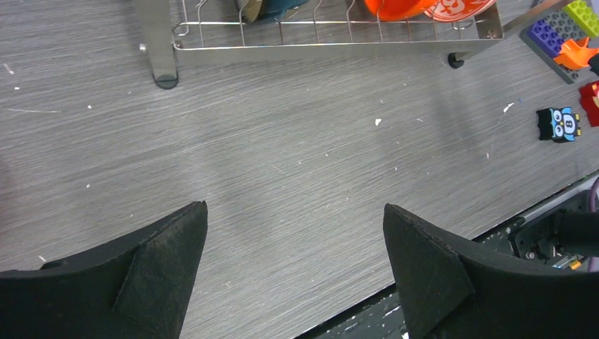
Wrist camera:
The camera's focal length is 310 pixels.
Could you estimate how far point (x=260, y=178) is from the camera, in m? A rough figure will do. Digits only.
0.32
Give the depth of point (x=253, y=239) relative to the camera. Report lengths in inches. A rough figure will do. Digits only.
12
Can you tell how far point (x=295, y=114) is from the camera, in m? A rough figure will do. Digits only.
0.34
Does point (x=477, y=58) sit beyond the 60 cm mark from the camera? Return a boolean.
false
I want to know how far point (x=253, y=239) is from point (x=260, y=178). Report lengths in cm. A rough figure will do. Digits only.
6
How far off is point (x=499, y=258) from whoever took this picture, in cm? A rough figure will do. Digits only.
8
